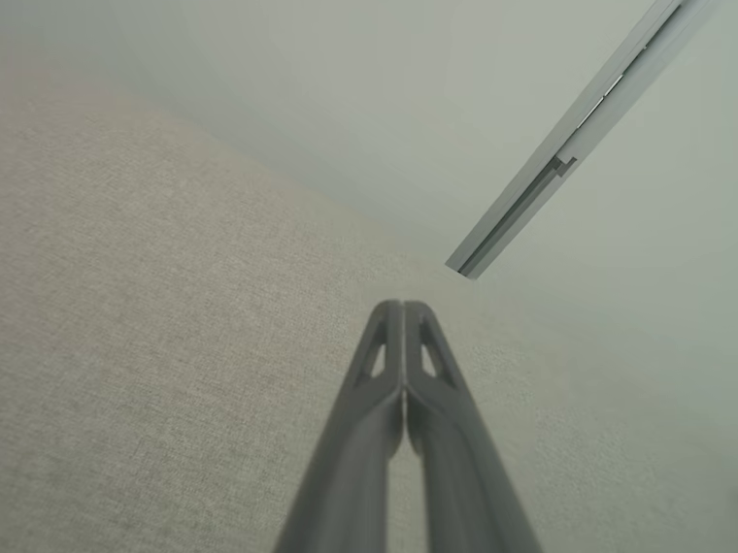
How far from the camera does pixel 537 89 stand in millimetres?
665

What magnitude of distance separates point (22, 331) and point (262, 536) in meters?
0.131

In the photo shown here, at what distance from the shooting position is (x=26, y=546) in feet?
0.509

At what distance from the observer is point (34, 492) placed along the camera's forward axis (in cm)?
16.7

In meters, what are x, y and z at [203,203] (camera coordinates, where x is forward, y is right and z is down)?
(0.344, -0.115, -0.051)

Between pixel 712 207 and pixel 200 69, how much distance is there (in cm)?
81.9

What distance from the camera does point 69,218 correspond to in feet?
0.876

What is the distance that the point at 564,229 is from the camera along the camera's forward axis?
77.2 cm

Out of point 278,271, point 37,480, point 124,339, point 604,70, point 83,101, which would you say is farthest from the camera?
point 604,70

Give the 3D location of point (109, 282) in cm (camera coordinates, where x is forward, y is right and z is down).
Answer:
(24.7, -12.9, 0.3)

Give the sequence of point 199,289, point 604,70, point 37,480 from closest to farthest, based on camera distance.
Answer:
point 37,480 < point 199,289 < point 604,70

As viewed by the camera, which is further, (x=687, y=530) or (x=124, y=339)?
(x=687, y=530)

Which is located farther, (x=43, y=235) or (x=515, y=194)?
(x=515, y=194)

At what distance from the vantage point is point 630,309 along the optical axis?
834mm

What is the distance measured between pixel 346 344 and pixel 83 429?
14.8 cm

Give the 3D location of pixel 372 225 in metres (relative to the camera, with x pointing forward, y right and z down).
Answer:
(0.474, 0.005, -0.051)

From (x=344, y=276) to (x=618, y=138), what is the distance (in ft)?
1.839

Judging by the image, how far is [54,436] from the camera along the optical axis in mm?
182

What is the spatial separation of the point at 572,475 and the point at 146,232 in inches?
12.51

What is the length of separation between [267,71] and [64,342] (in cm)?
56.5

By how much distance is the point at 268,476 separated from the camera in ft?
0.693

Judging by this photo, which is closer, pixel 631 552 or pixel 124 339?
pixel 124 339

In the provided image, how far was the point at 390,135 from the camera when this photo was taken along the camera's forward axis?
0.713 metres
